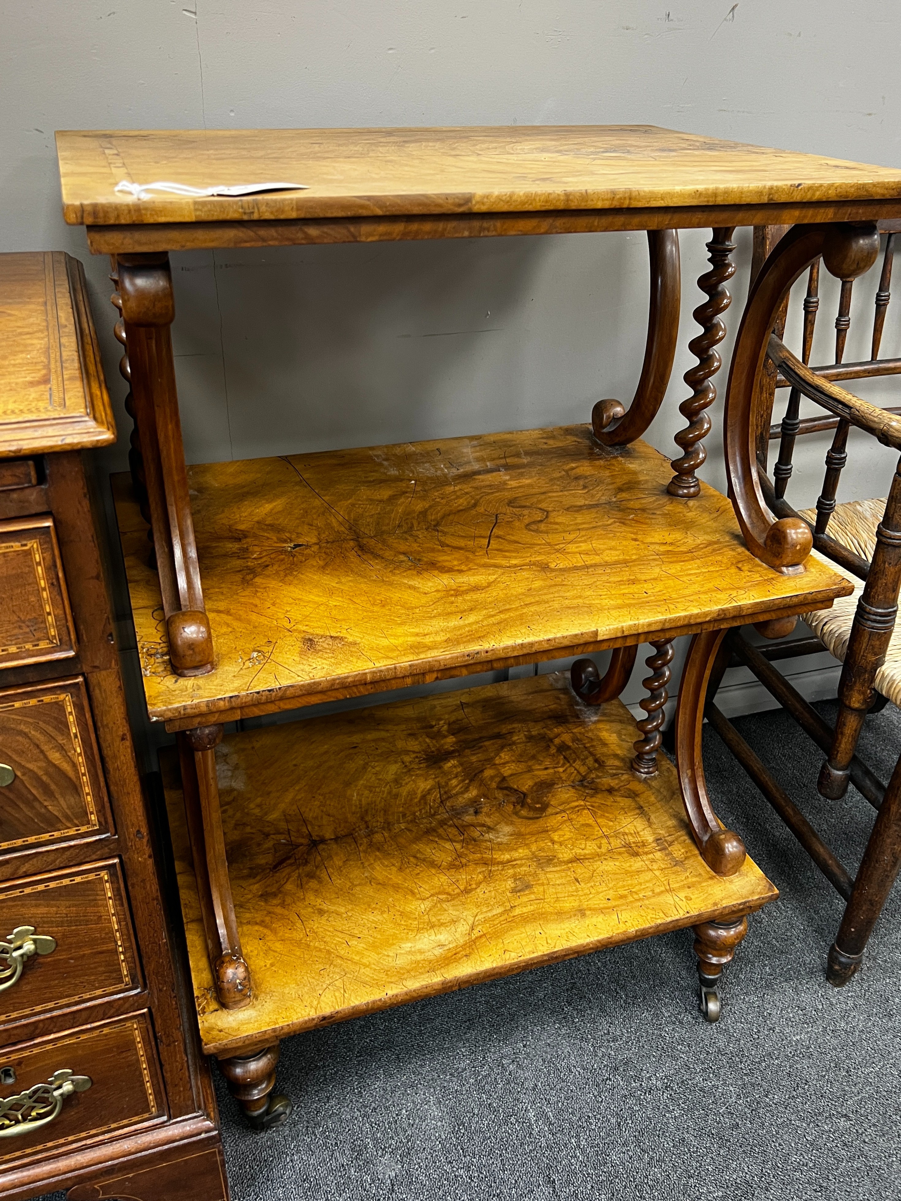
How long is the white paper tag physically? (in cm) Tell me briefly.

I'd say 13 centimetres.

How long would the whatnot bottom shelf be if I held it up to a ruler? (in cm) Tell me briefly.

My estimate is 54 centimetres.

Is it the white paper tag or the whatnot bottom shelf that's closer to the camera? Tell me briefly.

The white paper tag is closest.

What distance is there between the whatnot bottom shelf at column 440, row 853 and the white paper tag at column 204, row 191? (in cm) Tell me briefly.

My estimate is 66 centimetres.

